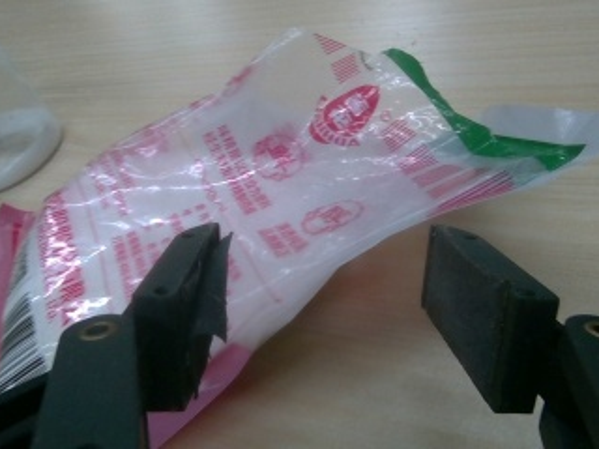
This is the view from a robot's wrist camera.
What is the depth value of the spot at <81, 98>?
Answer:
Maybe 12.0 in.
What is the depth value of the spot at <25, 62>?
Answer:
Maybe 14.8 in.
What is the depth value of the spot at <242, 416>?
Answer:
Maybe 5.3 in.
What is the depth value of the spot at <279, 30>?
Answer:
Maybe 12.1 in.
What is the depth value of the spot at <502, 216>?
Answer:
Maybe 6.5 in.
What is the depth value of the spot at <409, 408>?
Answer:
Maybe 5.0 in.
